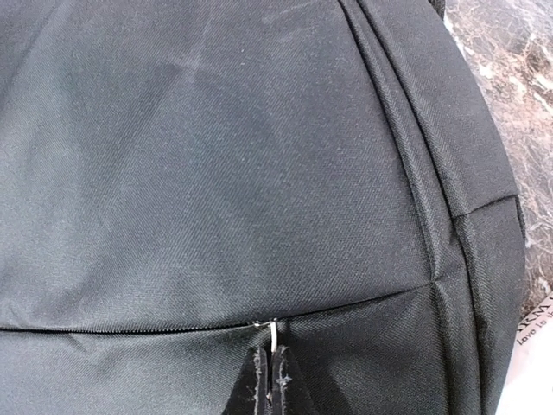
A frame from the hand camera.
Operator: What's the additional depth of the point at (448,223) compared with the point at (261,405)? Give it in inches. Roughly is fine.
Robot: 2 inches
Operator: What's the additional depth of the point at (50,39) compared with the point at (176,152)? Give it in inches. Roughly is fine.
Robot: 1 inch
Operator: What's the z-distance of the point at (504,333) from the camera? Give it in inches. Roughly is fine.
Robot: 4 inches
Operator: How far off is the point at (303,293) from whoever took this picture? Give it in inches. Roughly is fine.
Robot: 4 inches
Operator: What is the depth value of the point at (418,328)? Give it in inches. Roughly is fine.
Robot: 4 inches
